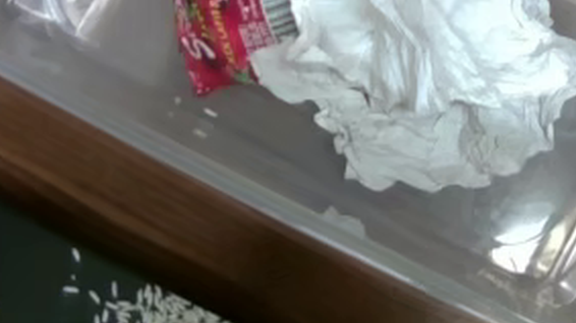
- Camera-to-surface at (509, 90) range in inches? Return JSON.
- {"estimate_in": 11.1}
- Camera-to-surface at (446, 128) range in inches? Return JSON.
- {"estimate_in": 11.5}
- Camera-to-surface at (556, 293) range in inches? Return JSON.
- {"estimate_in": 11.7}
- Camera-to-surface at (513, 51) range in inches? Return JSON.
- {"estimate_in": 11.2}
